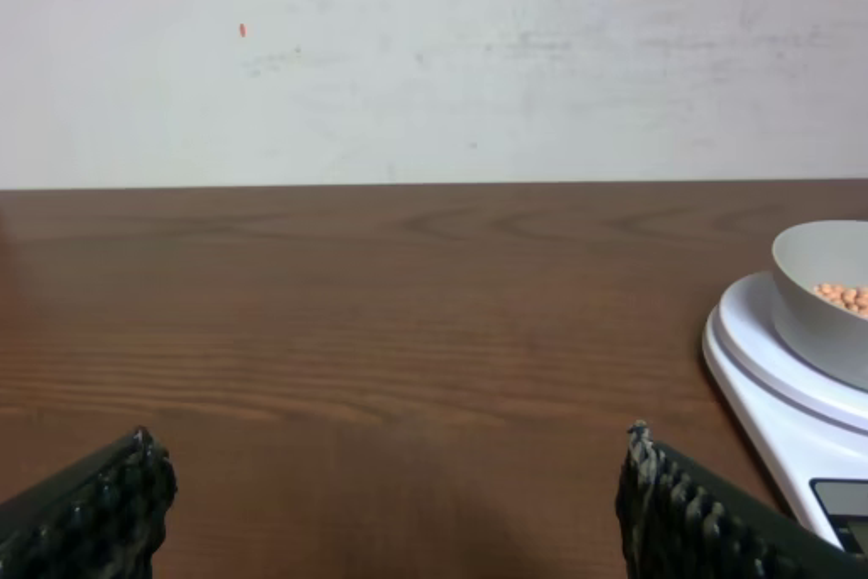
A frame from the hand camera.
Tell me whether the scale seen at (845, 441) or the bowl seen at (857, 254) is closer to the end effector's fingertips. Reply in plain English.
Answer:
Comparing the scale with the bowl, the fingertips are nearer to the scale.
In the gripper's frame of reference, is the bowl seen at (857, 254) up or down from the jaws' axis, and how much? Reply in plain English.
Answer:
For the arm to point straight at the bowl seen at (857, 254), its up/down shift in gripper coordinates is 0.062 m down.
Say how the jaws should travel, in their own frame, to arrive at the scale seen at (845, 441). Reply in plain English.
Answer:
Using the gripper's own axes, the move from the fingertips to the scale seen at (845, 441) is 0.215 m right, 0.116 m down and 0.131 m forward.
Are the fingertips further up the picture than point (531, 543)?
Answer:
Yes.
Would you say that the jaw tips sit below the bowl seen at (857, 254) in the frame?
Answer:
Yes.
